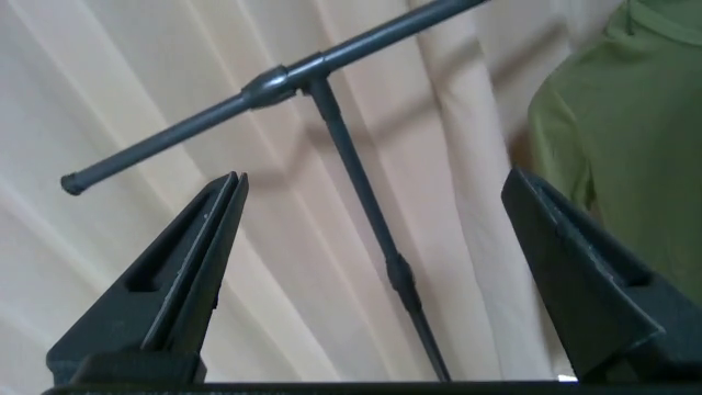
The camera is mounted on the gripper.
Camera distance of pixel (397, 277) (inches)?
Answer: 18.8
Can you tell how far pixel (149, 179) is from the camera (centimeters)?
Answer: 58.7
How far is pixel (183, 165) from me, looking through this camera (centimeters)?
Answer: 52.8
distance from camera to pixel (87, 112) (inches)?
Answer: 20.7
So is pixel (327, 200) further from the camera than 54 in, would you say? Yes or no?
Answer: no
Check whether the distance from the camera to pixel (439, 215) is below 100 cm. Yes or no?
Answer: yes
